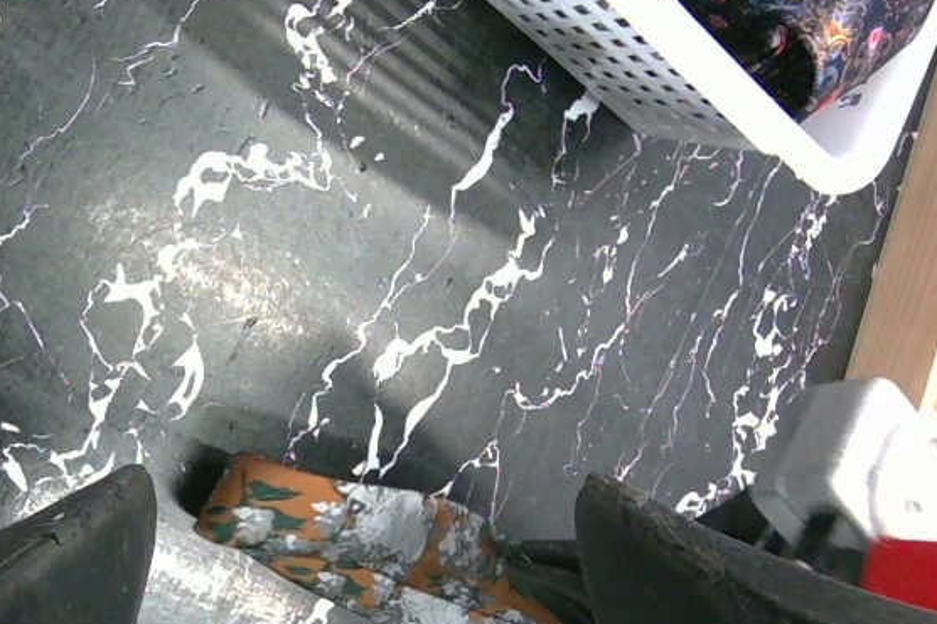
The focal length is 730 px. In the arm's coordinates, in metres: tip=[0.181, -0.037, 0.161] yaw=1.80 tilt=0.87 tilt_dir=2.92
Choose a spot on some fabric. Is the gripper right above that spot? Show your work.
Fabric: at (380, 545)
Spot straight below the gripper: (187, 405)
Offset right in the picture ≈ 0.065 m
Offset up in the picture ≈ -0.054 m
Picture right, in the arm's axes = (cos(yaw), sin(yaw)) = (cos(1.80), sin(1.80)) = (-0.227, 0.974)
Picture up, in the arm's axes = (-sin(yaw), cos(yaw)) = (-0.974, -0.227)
Move = offset right × picture right + offset up × picture up = 0.065 × (-0.227, 0.974) + (-0.054) × (-0.974, -0.227) = (0.038, 0.076) m
New position = tip + move = (0.181, -0.037) + (0.038, 0.076) = (0.219, 0.039) m
Distance to move = √(0.038² + 0.076²) = 0.085 m
Lined up (within 0.02 m)? 0.085 ≥ 0.02, so no
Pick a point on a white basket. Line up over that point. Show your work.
White basket: at (846, 140)
Spot straight below the gripper: (187, 405)
Offset right in the picture ≈ 0.244 m
Offset up in the picture ≈ 0.105 m
Picture right, in the arm's axes = (cos(yaw), sin(yaw)) = (cos(1.80), sin(1.80)) = (-0.227, 0.974)
Picture up, in the arm's axes = (-sin(yaw), cos(yaw)) = (-0.974, -0.227)
Move = offset right × picture right + offset up × picture up = 0.244 × (-0.227, 0.974) + 0.105 × (-0.974, -0.227) = (-0.158, 0.214) m
New position = tip + move = (0.181, -0.037) + (-0.158, 0.214) = (0.023, 0.177) m
Distance to move = √((-0.158)² + 0.214²) = 0.266 m
Lined up to begin with (within 0.02 m)? 0.266 ≥ 0.02, so no
